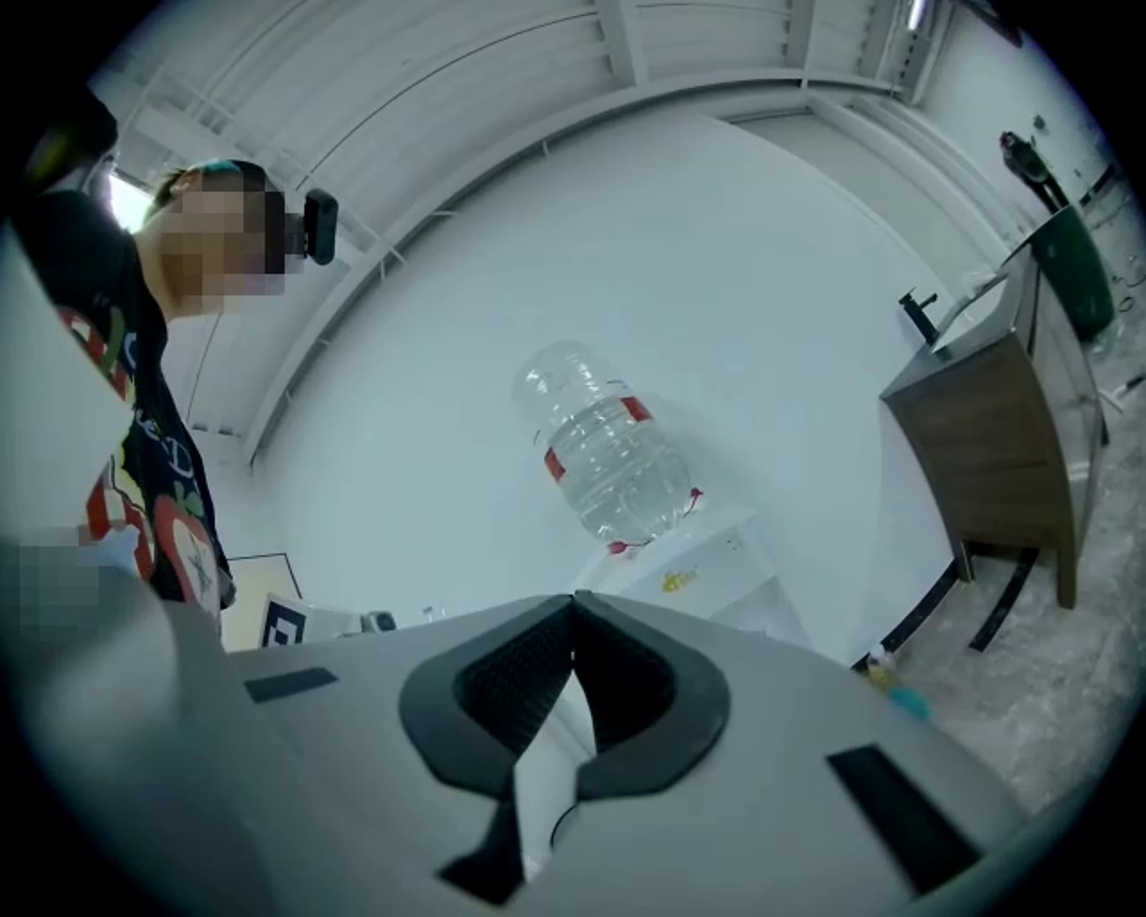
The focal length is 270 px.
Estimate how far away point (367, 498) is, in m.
1.024
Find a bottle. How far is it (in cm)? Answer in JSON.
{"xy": [618, 473], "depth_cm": 46.9}
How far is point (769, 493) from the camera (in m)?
0.636
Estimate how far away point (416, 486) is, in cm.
94.1
